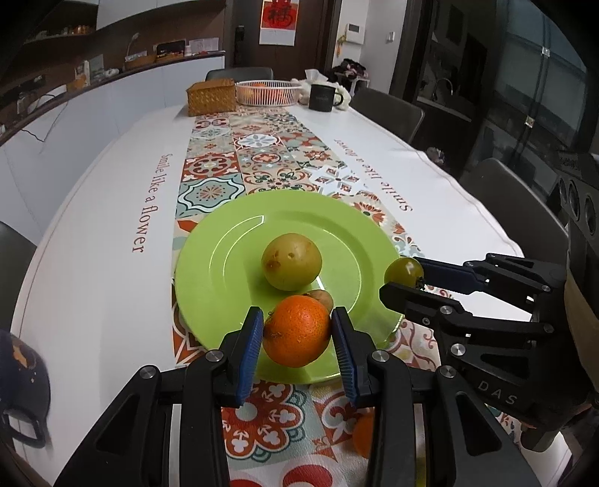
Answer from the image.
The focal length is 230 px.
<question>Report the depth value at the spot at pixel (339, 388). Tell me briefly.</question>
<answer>Roughly 15.5cm from the viewpoint.</answer>
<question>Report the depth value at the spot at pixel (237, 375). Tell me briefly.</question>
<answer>Roughly 6.9cm from the viewpoint.</answer>
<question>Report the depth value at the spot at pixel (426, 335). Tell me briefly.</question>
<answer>Roughly 19.0cm from the viewpoint.</answer>
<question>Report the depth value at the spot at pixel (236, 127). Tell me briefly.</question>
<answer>Roughly 49.8cm from the viewpoint.</answer>
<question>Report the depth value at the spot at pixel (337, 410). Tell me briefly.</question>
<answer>Roughly 14.3cm from the viewpoint.</answer>
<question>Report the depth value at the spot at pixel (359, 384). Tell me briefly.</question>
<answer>Roughly 6.7cm from the viewpoint.</answer>
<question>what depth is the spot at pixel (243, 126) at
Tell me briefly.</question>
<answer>The camera is 50.8cm from the spot at pixel (243, 126).</answer>
